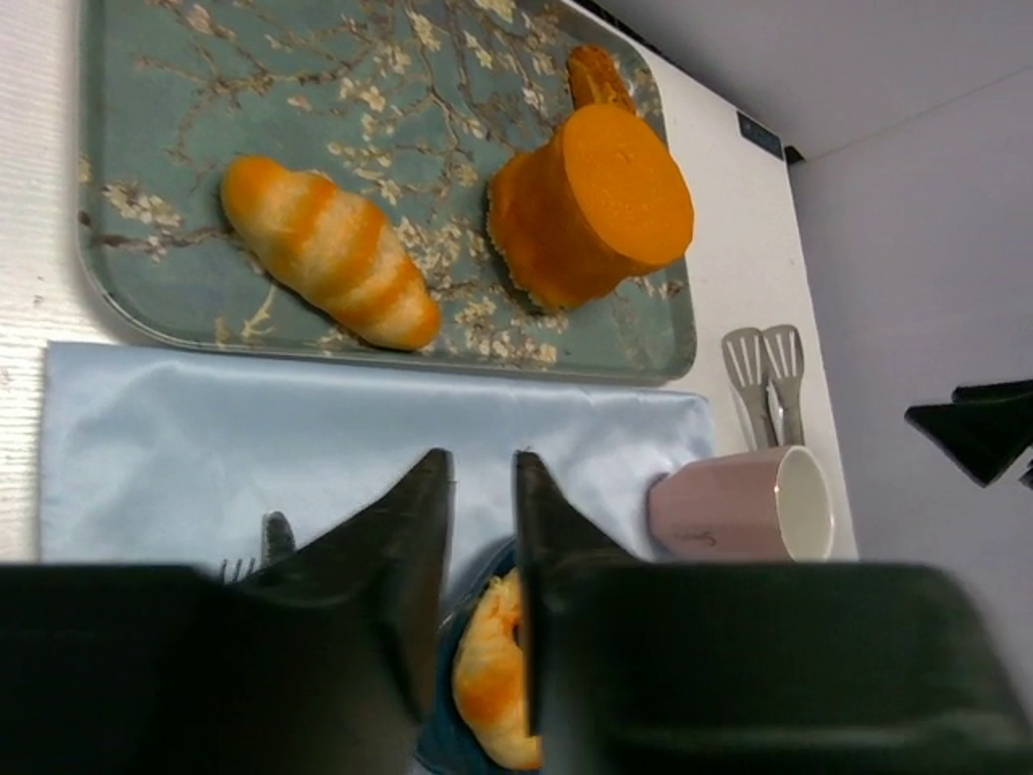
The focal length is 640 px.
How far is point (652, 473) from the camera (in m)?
0.494
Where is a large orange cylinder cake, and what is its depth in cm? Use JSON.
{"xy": [589, 210], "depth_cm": 36.3}
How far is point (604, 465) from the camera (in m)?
0.458
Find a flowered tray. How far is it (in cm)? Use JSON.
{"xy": [407, 97], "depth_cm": 39.7}
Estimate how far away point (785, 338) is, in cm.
70.1
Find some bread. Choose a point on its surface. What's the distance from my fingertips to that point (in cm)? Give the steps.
Where the fingertips would meet: at (481, 465), depth ≈ 14.9 cm
Bread: at (320, 238), depth ≈ 30.4 cm
Ahead = object depth - fingertip depth = 30.4 - 14.9 = 15.5 cm
Right of the fingertips ≈ -8.3 cm
Down from the fingertips ≈ -9.1 cm
Distance = sqrt(ahead^2 + right^2 + down^2) = sqrt(15.5^2 + (-8.3)^2 + (-9.1)^2) = 19.8 cm
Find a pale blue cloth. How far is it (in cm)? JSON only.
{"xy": [170, 448], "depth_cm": 27.2}
